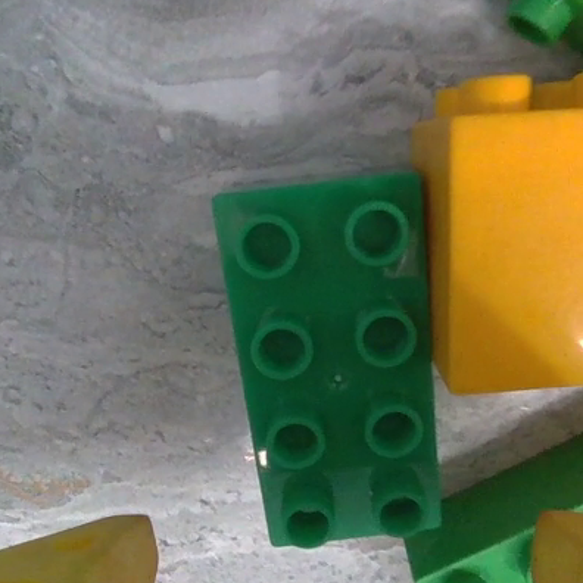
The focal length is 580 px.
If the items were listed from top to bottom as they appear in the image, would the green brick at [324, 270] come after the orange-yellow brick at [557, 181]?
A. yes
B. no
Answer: A.
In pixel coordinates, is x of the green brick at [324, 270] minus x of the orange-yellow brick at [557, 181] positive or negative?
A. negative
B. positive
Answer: A.
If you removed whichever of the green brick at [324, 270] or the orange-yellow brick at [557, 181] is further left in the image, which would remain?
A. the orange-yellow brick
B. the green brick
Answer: A.
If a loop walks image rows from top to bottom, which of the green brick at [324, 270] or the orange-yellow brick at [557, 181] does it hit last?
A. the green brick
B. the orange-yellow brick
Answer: A.
